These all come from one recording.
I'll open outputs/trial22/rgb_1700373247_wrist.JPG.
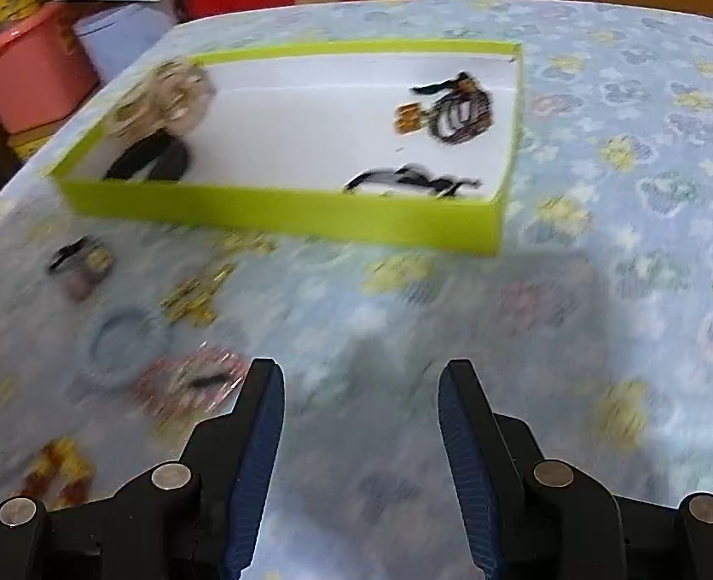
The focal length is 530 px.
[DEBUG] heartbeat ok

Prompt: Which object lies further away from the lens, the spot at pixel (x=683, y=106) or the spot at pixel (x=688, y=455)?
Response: the spot at pixel (x=683, y=106)

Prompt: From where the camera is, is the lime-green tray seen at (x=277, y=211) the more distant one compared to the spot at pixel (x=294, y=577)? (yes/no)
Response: yes

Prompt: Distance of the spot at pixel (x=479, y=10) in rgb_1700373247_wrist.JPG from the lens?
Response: approx. 0.402 meters

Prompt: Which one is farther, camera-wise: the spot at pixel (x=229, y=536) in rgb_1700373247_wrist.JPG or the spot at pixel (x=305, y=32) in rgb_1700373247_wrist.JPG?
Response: the spot at pixel (x=305, y=32) in rgb_1700373247_wrist.JPG

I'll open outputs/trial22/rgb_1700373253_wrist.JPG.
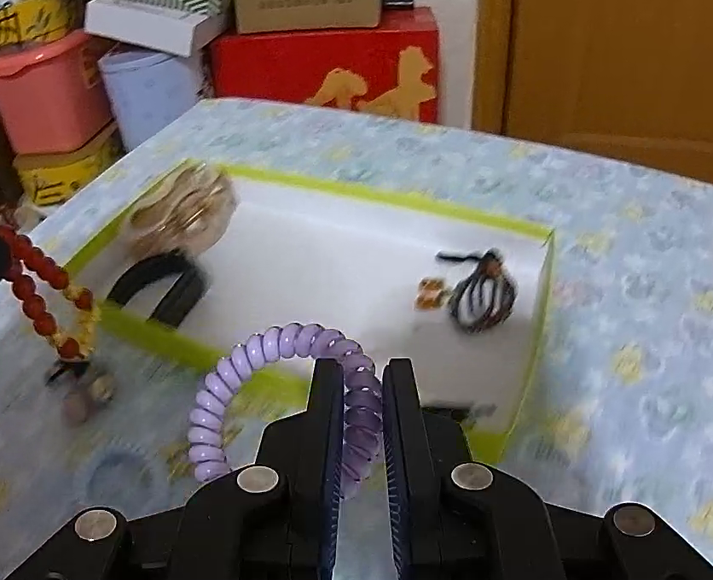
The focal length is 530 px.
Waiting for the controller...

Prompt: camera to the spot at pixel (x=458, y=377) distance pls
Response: approx. 0.269 meters

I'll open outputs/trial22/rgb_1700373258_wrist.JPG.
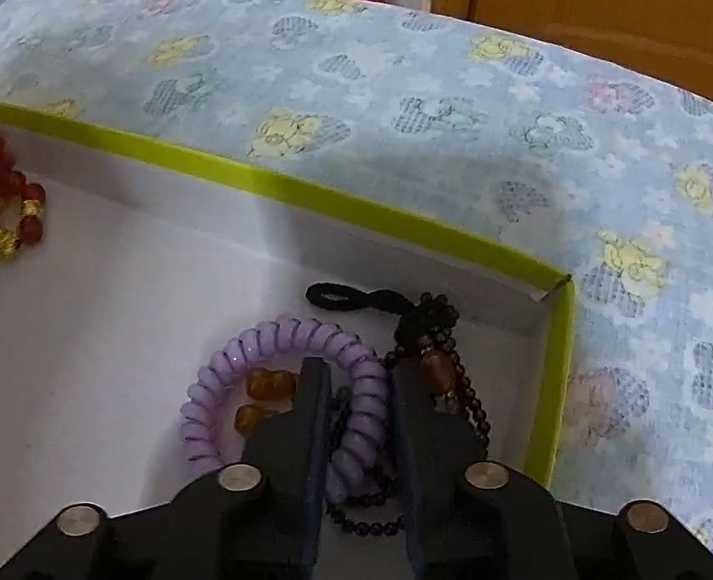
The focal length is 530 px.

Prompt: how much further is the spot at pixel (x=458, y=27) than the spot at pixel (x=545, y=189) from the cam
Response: approx. 0.058 meters

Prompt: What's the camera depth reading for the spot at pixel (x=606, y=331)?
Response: approx. 0.149 meters

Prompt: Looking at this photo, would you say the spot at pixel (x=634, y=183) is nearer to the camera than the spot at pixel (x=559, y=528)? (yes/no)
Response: no

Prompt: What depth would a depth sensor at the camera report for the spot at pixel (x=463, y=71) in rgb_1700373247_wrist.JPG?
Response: approx. 0.300 meters

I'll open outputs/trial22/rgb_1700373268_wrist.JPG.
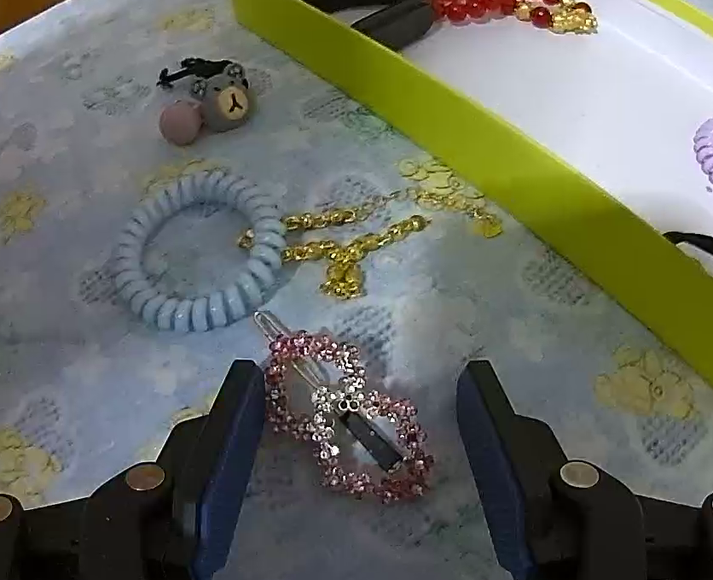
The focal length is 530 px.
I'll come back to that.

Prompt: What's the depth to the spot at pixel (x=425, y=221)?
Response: approx. 0.156 meters

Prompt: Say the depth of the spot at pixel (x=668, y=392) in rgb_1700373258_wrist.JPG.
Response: approx. 0.138 meters

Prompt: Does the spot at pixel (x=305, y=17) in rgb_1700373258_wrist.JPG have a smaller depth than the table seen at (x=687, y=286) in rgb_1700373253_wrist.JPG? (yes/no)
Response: yes

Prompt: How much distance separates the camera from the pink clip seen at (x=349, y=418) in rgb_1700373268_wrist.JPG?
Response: approx. 0.121 meters

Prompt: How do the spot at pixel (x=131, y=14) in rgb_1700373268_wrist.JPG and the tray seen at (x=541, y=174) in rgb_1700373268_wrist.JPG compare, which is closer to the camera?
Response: the tray seen at (x=541, y=174) in rgb_1700373268_wrist.JPG

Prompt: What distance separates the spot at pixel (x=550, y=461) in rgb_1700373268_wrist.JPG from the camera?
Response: approx. 0.082 meters

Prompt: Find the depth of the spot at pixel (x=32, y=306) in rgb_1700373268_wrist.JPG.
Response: approx. 0.141 meters

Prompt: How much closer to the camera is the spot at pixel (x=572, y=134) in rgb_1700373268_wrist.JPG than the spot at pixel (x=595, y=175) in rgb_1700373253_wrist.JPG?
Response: 0.228 meters

